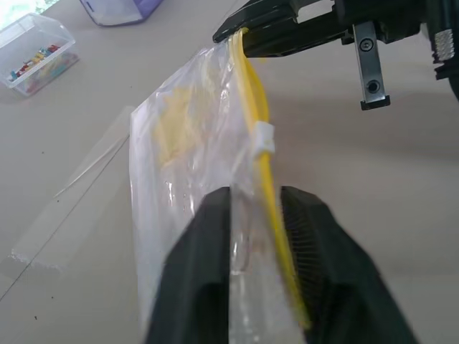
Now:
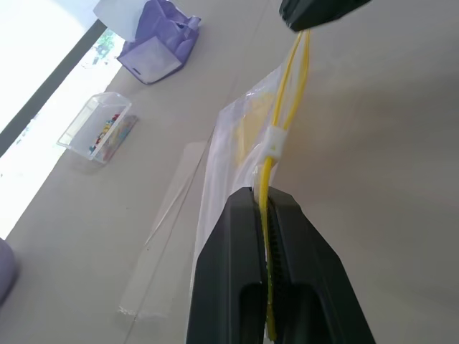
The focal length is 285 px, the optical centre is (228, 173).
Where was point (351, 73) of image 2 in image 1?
[293, 92]
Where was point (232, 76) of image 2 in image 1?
[190, 52]
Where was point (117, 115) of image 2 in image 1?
[54, 47]
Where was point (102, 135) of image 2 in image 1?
[30, 63]
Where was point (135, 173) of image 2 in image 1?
[61, 118]
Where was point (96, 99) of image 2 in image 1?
[32, 19]
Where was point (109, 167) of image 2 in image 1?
[32, 102]
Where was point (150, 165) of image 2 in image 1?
[81, 115]
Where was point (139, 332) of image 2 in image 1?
[29, 281]
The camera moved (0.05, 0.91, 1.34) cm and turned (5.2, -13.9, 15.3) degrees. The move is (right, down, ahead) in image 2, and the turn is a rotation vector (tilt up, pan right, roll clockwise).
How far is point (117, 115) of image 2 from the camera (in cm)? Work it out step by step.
In image 1: (54, 47)
Lens distortion: small
Corrected for the turn = (54, 47) rotated by (-5.2, 13.9, -15.3) degrees = (121, 123)
Parallax in y = 123 - 115 = 8 px, too small to triangulate
Depth: about 44.0 cm
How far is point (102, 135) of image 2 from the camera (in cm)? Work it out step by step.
In image 1: (30, 63)
Lens distortion: small
Corrected for the turn = (30, 63) rotated by (-5.2, 13.9, -15.3) degrees = (107, 142)
Parallax in y = 142 - 135 = 7 px, too small to triangulate
Depth: about 43.6 cm
